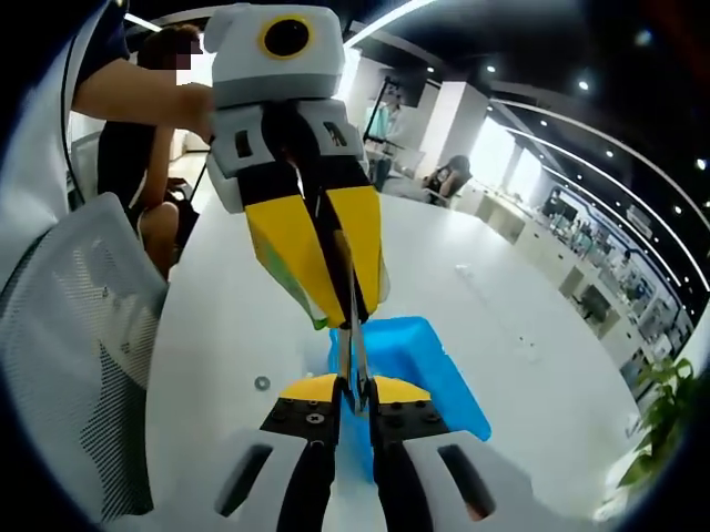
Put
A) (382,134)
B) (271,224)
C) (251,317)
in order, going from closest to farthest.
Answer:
(271,224) < (251,317) < (382,134)

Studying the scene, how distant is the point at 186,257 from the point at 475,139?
4664mm

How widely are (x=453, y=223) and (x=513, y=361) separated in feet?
2.100

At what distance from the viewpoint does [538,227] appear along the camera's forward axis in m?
2.100

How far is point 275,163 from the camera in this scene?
8.5 centimetres

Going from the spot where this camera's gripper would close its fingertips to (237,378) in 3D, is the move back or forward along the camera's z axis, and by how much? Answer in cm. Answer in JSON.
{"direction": "forward", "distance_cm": 7.0}

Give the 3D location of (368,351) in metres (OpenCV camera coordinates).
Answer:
(0.014, 0.095, 0.266)

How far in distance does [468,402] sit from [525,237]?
264.4cm

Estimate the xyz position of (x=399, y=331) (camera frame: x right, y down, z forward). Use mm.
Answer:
(51, 71, 268)

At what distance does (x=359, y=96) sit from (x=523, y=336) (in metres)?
4.219

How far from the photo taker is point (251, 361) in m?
0.216

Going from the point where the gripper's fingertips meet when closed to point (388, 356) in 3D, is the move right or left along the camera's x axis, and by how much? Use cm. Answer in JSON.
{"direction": "right", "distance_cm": 3.5}

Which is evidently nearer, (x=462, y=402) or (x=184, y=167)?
(x=462, y=402)

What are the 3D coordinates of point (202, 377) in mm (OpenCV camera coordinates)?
(-153, 105, 179)

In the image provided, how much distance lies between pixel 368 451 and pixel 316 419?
0.436 feet

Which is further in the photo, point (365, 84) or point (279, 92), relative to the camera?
point (365, 84)

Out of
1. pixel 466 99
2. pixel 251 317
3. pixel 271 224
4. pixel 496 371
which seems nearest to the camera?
pixel 271 224

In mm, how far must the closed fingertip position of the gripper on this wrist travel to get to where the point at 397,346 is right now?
165

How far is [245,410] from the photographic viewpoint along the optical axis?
173mm

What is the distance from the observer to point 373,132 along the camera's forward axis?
5.477 feet

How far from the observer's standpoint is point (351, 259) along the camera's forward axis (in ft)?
0.255

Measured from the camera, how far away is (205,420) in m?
0.147

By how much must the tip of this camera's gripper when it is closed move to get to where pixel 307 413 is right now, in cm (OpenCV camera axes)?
(-2.2, -1.1, -5.3)

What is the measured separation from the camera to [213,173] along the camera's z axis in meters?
0.081

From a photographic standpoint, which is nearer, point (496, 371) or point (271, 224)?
point (271, 224)

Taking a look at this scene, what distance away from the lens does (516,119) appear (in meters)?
3.129

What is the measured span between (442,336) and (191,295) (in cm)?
36.1
